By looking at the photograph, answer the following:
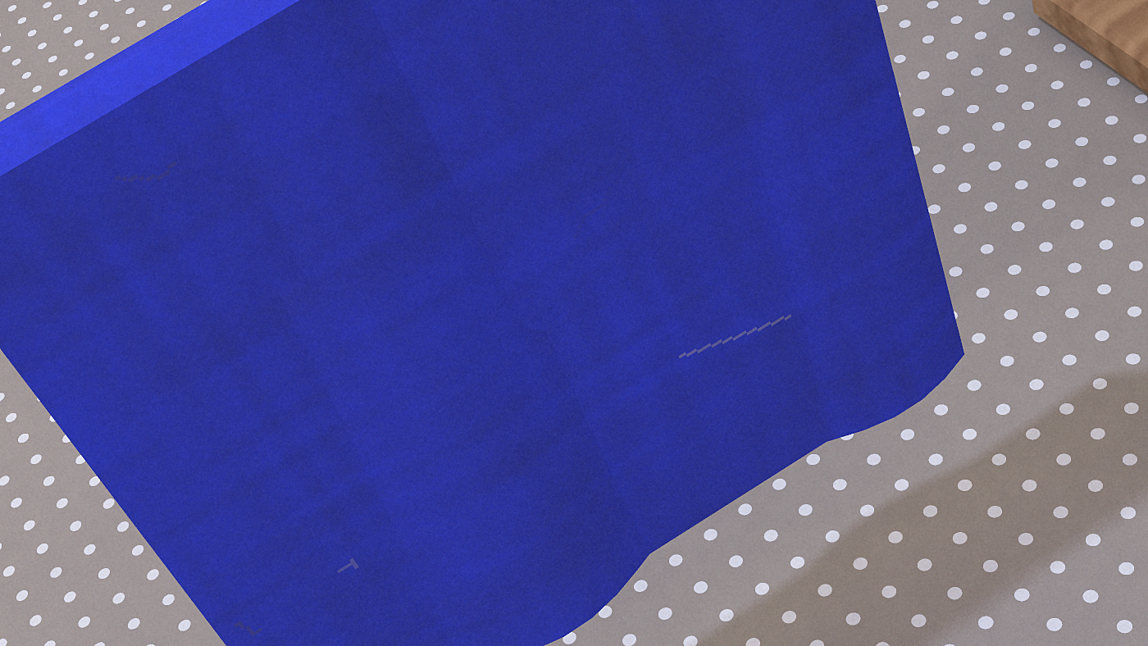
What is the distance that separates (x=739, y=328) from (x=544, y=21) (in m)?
0.074

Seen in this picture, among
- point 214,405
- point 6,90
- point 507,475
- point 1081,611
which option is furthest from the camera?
point 6,90

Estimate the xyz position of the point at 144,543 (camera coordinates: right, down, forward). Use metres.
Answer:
(-0.094, 0.048, 0.426)

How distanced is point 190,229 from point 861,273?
0.389 feet

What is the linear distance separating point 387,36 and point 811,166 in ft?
0.262

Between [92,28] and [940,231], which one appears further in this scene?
[92,28]

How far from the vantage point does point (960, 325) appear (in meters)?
0.402

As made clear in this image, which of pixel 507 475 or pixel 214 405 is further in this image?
pixel 507 475

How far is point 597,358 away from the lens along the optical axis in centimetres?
31.2

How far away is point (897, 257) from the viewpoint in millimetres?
329

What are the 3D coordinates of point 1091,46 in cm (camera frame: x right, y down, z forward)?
(11.6, -6.2, 43.8)

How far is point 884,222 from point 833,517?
0.258 ft

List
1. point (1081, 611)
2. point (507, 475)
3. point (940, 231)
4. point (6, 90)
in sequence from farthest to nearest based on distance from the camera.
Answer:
point (6, 90) → point (940, 231) → point (1081, 611) → point (507, 475)

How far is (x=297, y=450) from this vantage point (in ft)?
0.964

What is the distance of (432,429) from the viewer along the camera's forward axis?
301 millimetres

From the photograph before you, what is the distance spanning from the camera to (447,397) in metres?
0.299

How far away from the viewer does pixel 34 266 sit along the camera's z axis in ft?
0.837

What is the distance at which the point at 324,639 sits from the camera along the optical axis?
1.048 ft

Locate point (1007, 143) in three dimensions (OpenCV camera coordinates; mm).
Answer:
(96, -40, 432)

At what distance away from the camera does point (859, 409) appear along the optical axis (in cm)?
34.6

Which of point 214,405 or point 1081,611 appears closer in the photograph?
point 214,405
